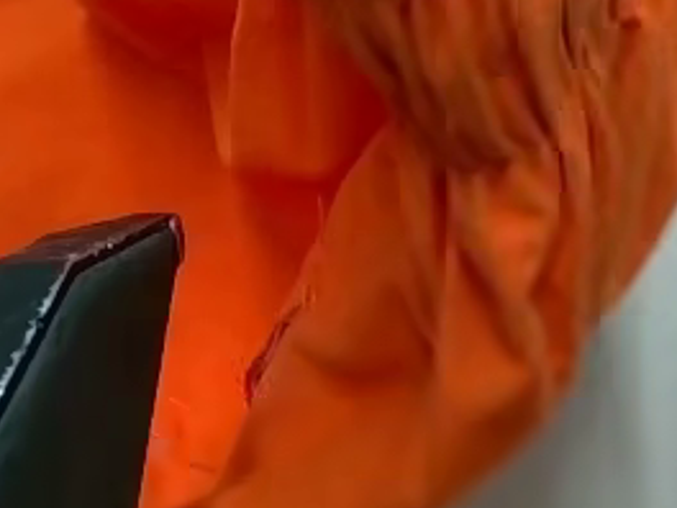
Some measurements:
- the surface at (211,499) observed depth (centimetres): 13.0
- the surface at (316,414) observed depth (centimetres): 11.9
- the surface at (575,329) observed depth (centimetres): 10.6
- the surface at (88,114) observed depth (centimetres): 17.6
- the surface at (129,373) observed depth (centimetres): 8.7
- the surface at (442,427) observed depth (centimetres): 10.8
- the surface at (139,288) depth value (centimetres): 9.0
